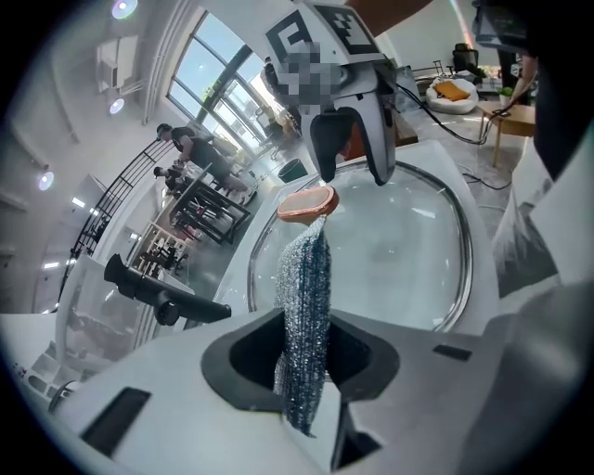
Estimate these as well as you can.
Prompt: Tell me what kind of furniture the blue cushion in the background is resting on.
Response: The cushion is orange, on a white seat

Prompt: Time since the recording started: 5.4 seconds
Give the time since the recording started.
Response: 5.4 seconds

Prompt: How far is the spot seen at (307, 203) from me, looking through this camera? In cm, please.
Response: Roughly 12.4 centimetres.

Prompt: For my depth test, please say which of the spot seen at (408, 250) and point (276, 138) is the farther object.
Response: It would be point (276, 138).

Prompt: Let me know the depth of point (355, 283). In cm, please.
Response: I'd estimate 12.9 centimetres.

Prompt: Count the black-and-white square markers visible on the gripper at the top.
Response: There are two square markers visible.

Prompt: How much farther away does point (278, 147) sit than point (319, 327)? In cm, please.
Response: Just about 289.2 centimetres.

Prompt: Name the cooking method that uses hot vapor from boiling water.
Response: Steaming

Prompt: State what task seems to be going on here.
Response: Handling a sparkly item with grippers

